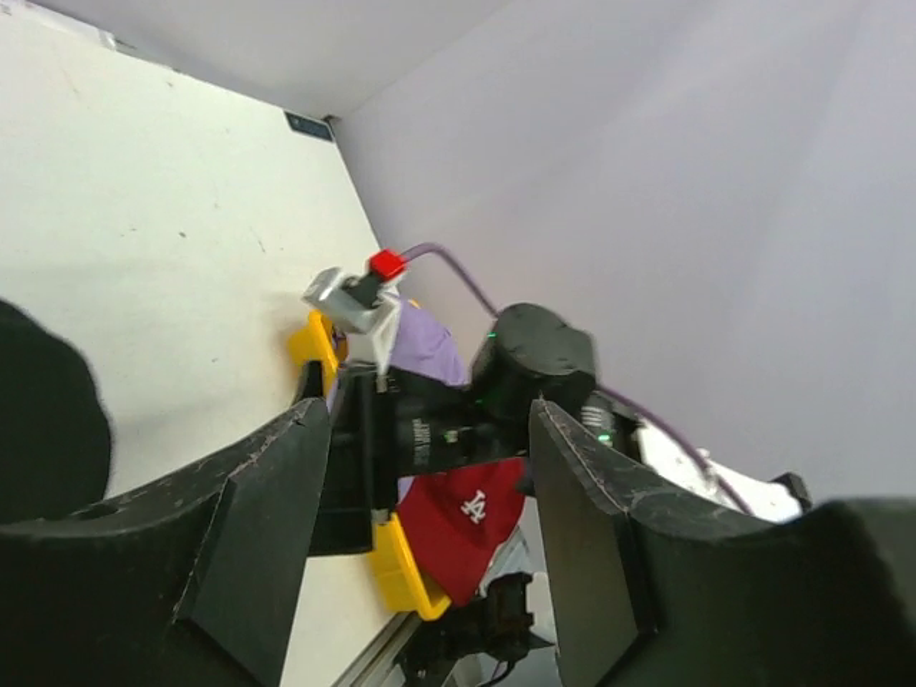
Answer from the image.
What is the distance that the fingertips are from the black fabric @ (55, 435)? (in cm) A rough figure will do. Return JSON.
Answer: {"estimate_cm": 15}
